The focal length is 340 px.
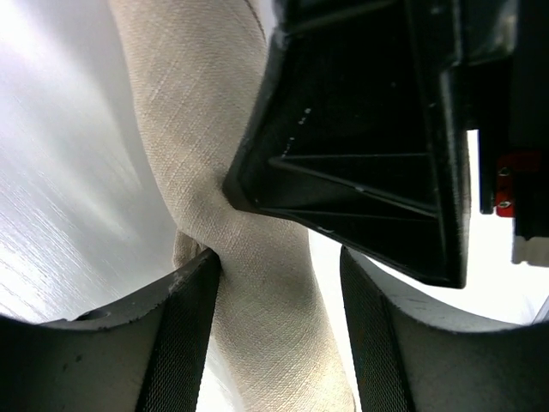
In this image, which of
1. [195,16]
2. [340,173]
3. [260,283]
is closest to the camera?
[340,173]

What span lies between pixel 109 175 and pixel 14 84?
4.0 cm

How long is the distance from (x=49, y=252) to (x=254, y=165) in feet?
0.270

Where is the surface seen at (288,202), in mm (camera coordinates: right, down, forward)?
(3, -2, 105)

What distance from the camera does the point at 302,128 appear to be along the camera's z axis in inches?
3.03

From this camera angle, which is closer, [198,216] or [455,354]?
[455,354]

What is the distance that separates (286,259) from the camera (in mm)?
139

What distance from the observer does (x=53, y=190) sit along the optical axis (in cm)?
11.7

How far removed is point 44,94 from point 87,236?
51mm

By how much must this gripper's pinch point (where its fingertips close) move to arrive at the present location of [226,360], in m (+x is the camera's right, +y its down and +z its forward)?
(-0.022, 0.051, 0.002)

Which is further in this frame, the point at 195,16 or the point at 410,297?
the point at 195,16

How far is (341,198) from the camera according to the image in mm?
91

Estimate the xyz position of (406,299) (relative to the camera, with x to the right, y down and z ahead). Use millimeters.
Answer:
(33, 24, 86)

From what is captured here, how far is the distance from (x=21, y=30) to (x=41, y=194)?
0.054 metres

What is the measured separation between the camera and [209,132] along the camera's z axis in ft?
0.394

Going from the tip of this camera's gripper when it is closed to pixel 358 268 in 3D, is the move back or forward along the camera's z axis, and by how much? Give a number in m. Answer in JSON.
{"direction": "back", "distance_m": 0.037}

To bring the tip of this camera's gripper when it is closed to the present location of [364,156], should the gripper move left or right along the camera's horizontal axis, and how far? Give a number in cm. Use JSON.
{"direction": "right", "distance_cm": 2.0}

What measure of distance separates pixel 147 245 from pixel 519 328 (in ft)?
0.413

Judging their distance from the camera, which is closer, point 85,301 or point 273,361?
point 85,301

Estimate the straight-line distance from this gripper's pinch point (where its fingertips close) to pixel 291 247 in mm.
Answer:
12

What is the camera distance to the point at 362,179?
0.075 meters

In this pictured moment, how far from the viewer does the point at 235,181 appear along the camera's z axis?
0.111 metres

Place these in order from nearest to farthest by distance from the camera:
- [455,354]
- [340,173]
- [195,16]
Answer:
[455,354] → [340,173] → [195,16]

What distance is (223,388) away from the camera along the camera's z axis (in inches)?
6.33

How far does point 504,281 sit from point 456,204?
29.8 centimetres

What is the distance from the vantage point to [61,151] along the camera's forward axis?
11.7 centimetres

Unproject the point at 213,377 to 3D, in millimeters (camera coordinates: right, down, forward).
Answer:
(-31, 80, 157)
